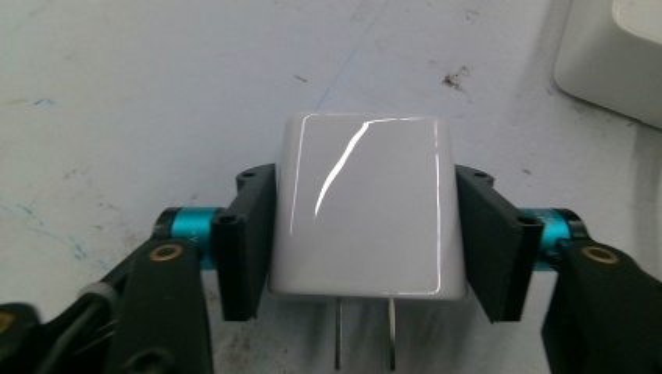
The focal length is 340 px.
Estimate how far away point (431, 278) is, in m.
0.078
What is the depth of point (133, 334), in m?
0.048
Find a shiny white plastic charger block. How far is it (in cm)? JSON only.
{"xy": [369, 239], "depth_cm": 8.1}
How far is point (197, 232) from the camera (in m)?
0.076
